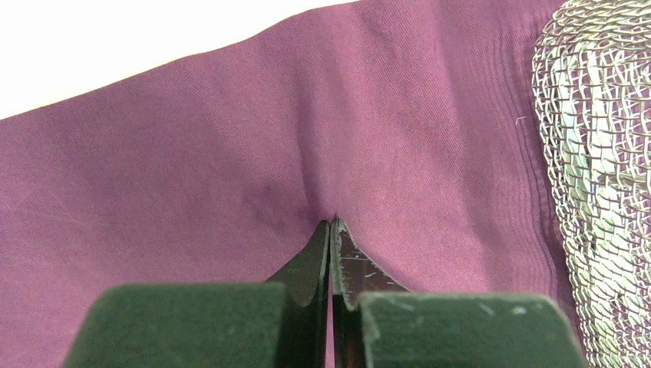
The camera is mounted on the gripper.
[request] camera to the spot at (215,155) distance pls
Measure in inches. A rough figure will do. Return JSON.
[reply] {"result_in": 5}
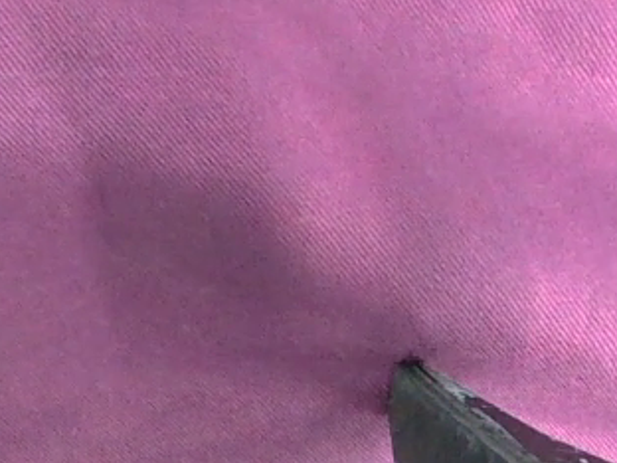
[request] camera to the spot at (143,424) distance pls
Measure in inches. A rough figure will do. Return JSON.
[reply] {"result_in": 6}
